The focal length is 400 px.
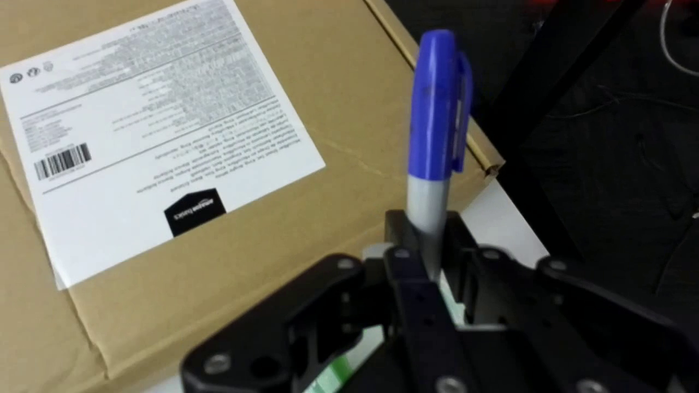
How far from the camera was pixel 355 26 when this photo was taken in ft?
0.789

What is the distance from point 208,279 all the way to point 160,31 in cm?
15.2

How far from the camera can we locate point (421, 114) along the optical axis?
14.1 cm

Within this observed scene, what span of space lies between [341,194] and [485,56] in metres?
1.239

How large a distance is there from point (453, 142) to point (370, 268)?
0.055m

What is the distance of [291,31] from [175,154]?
9.9 cm

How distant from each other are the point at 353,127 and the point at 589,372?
16.6 cm

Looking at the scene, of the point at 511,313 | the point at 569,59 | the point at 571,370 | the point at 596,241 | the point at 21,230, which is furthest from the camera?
the point at 596,241

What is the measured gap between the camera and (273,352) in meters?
0.086

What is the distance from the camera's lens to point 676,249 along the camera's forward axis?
1060 millimetres

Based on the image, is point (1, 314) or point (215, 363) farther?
point (1, 314)

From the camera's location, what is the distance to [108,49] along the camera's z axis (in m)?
0.232

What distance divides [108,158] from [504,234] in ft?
0.824

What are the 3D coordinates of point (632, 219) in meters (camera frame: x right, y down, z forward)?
(0.769, 0.060, 1.100)

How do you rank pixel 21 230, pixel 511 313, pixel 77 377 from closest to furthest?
pixel 511 313 < pixel 77 377 < pixel 21 230

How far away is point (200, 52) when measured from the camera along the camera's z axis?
23.3 cm

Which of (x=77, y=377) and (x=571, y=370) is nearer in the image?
(x=571, y=370)

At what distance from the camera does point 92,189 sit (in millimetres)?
203

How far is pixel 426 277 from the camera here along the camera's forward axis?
11.4 cm

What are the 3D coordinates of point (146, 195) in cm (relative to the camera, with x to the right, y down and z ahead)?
(-10.4, -0.1, 20.2)

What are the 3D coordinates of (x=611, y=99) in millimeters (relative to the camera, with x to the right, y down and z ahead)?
(795, -303, 1230)

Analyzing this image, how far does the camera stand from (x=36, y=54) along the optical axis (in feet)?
0.752

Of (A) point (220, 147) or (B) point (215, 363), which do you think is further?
(A) point (220, 147)
